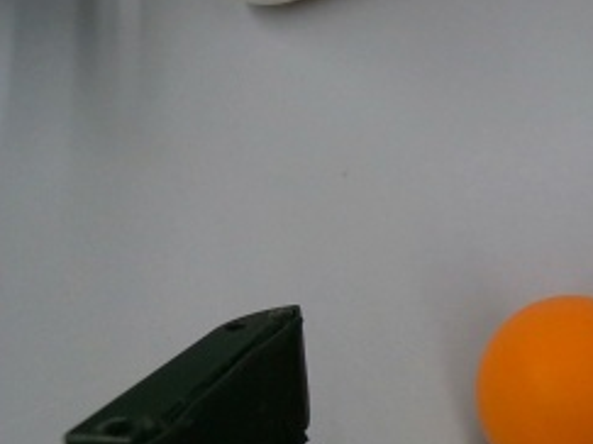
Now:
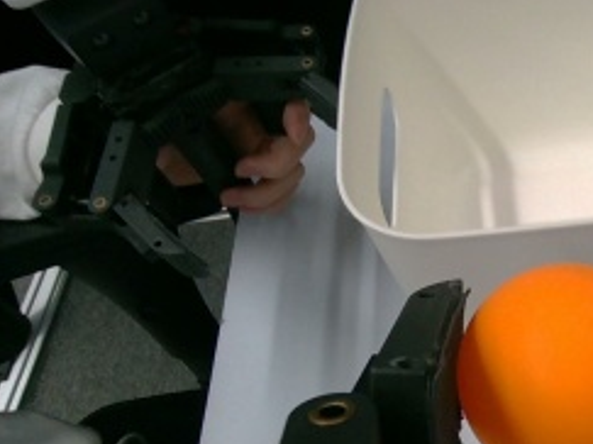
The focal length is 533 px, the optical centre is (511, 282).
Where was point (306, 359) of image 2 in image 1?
[57, 77]
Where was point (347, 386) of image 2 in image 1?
[114, 87]
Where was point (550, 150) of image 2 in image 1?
out of view
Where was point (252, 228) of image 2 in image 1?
out of view
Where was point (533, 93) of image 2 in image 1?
out of view
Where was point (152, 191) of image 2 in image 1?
out of view
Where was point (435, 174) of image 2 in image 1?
out of view
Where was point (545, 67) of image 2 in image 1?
out of view
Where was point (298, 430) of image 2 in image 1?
on the gripper
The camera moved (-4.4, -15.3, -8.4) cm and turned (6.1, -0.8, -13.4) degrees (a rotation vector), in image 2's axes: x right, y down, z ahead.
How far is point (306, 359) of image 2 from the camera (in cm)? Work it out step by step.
Match in image 1: (57, 77)
Lens distortion: small
Corrected for the turn = (57, 77) rotated by (-6.1, 0.8, 13.4) degrees = (139, 49)
Shift in y = 49 − 359 = -310 px
Pixels from centre = 49 − 282 = -233 px
Depth = (focal length × move down − pixels from centre × move ahead) ÷ shift = (533 × (-15.3) − (-233) × (-8.4)) ÷ (-310) = (-8154.9 − 1957.2) ÷ (-310) = -10112.1 ÷ (-310) = 32.6 cm
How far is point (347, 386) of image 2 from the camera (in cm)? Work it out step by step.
Match in image 1: (114, 87)
Lens distortion: small
Corrected for the turn = (114, 87) rotated by (-6.1, 0.8, 13.4) degrees = (188, 70)
Shift in y = 70 − 386 = -316 px
Pixels from centre = 70 − 282 = -212 px
Depth = (focal length × move down − pixels from centre × move ahead) ÷ shift = (533 × (-15.3) − (-212) × (-8.4)) ÷ (-316) = (-8154.9 − 1780.8) ÷ (-316) = -9935.7 ÷ (-316) = 31.4 cm
